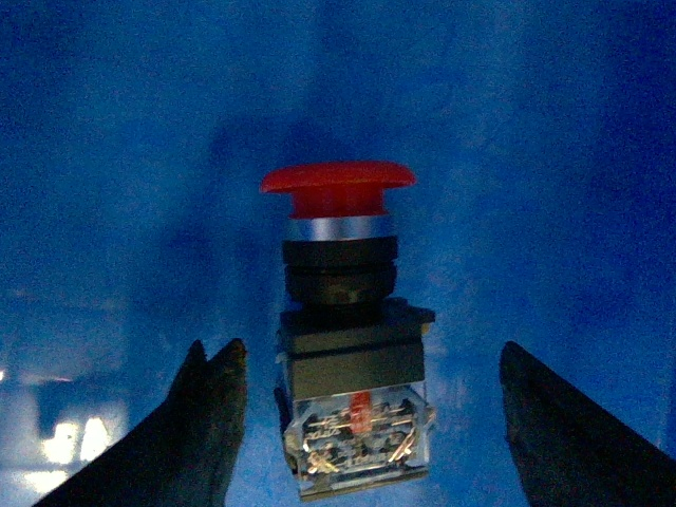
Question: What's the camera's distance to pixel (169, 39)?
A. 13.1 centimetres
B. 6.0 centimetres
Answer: A. 13.1 centimetres

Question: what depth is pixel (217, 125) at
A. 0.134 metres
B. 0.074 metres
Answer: A. 0.134 metres

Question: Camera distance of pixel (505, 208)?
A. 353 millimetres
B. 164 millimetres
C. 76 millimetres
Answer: B. 164 millimetres

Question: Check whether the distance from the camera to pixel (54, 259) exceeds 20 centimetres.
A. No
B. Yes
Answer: A. No

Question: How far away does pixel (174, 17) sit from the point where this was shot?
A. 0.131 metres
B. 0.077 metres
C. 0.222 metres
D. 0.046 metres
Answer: A. 0.131 metres

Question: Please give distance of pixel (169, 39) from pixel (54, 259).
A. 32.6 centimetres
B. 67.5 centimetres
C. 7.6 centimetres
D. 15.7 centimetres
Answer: C. 7.6 centimetres

